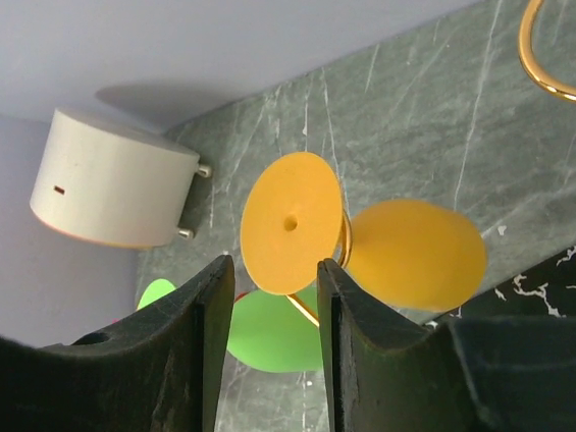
I'd like the distance from the camera to the surface at 391,320.
=> 8.5 centimetres
If I'm looking through this camera, how far away is the surface at 389,290?
=> 25.3 centimetres
Depth estimate for the surface at 313,125, please.
=> 58.5 centimetres
